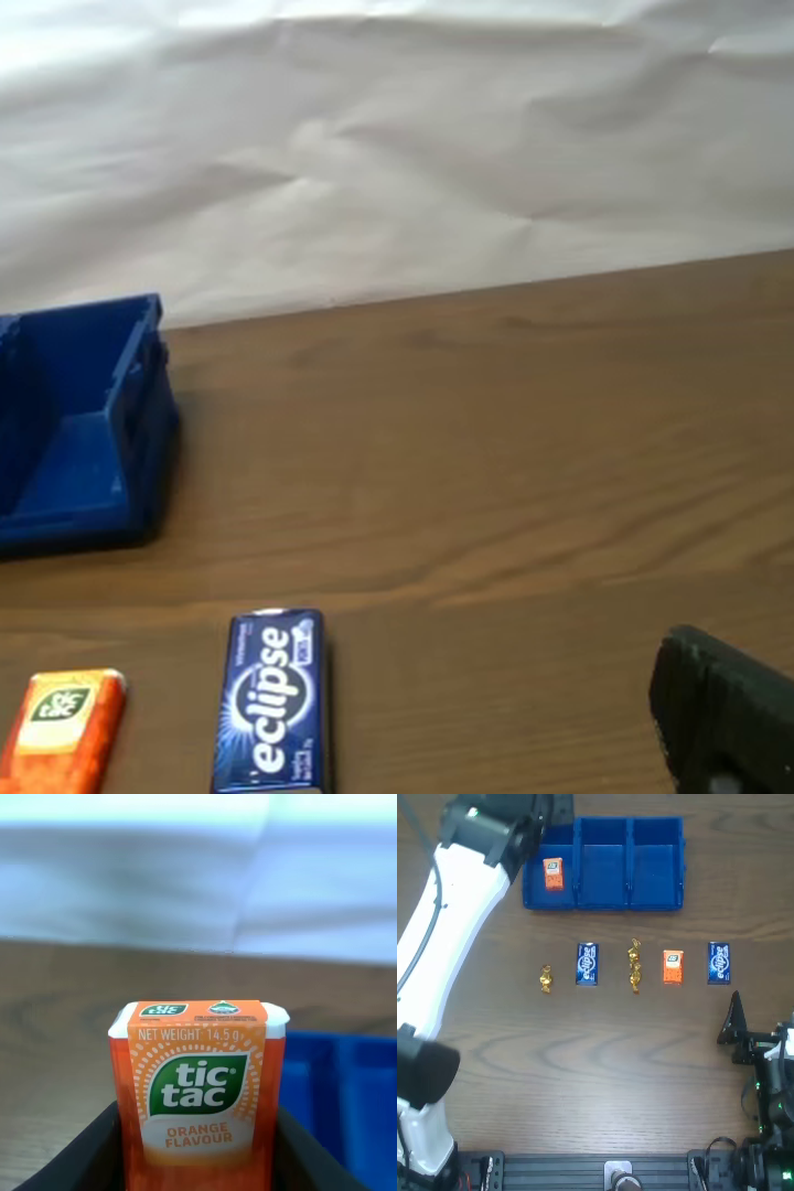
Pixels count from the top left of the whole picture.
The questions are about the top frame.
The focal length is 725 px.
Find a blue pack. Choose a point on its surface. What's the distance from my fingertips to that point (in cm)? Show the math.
Where the fingertips would meet: pixel (317, 626), depth ≈ 9.9 cm
Blue pack: pixel (272, 706), depth ≈ 26.3 cm
Ahead = object depth − fingertip depth = 26.3 − 9.9 = 16.4 cm
Right of the fingertips ≈ -1.6 cm
Down from the fingertips ≈ 8.0 cm
Straight-line distance = √(ahead² + right² + down²) = √(16.4² + (-1.6)² + 8.0²) = 18.3 cm
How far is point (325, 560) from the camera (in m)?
0.36
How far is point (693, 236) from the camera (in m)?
0.61
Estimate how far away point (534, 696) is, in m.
0.28
